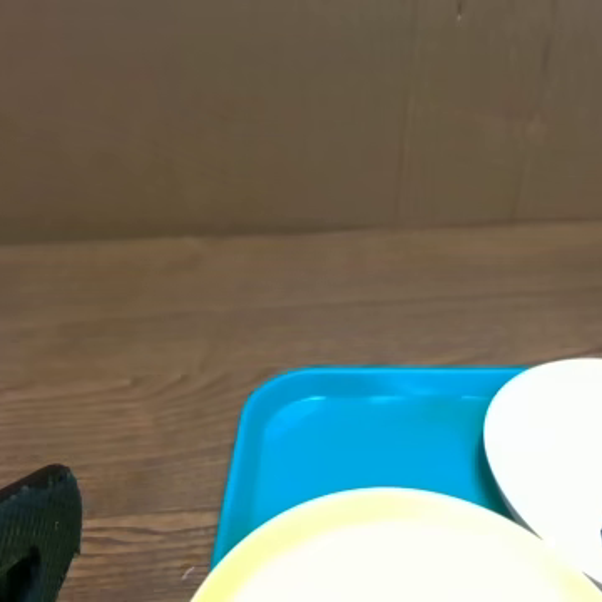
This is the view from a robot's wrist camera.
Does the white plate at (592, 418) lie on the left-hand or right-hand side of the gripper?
right
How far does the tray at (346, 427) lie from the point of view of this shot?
341 mm
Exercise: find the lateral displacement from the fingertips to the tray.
right by 2 mm
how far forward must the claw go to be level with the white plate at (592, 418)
203 mm
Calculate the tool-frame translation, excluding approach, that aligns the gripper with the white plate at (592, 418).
right by 157 mm, down by 143 mm
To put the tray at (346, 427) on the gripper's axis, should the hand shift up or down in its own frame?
down
